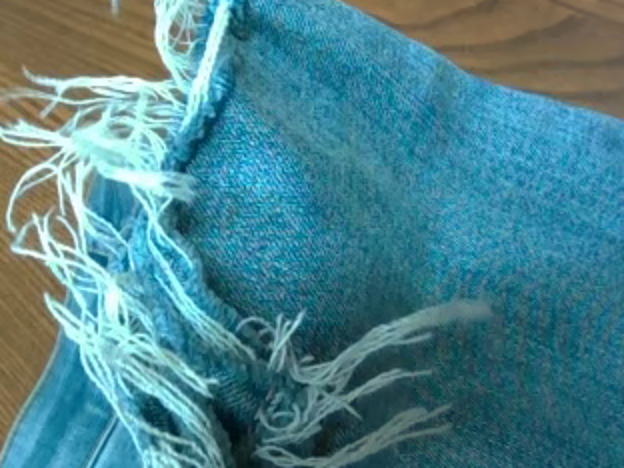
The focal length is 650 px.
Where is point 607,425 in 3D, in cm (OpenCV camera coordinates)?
(7.5, 5.0, 17.7)

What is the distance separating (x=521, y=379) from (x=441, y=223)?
48 mm

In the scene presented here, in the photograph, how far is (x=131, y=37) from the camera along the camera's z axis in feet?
1.081

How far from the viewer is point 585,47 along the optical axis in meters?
0.251

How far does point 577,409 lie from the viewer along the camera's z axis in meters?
0.179

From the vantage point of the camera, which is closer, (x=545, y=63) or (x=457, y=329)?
(x=457, y=329)

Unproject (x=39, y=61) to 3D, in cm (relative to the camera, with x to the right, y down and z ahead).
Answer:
(-15.3, -9.7, 34.9)

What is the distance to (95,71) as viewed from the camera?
33.2cm

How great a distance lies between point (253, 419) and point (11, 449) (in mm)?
182

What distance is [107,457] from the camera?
0.221 m

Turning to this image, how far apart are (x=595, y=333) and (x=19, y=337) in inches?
9.80

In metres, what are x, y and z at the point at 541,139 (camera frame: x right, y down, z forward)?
(0.067, -0.028, 0.209)

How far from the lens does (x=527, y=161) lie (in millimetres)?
206

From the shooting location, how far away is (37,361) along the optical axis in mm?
294

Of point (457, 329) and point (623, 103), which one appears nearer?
point (457, 329)

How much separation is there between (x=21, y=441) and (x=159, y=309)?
0.580 ft

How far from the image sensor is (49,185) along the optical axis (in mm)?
320

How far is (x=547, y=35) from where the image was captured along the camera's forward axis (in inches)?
10.10

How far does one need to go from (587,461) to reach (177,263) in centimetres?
13.3

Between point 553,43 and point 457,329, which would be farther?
point 553,43

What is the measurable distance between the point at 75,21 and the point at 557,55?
24.3 centimetres
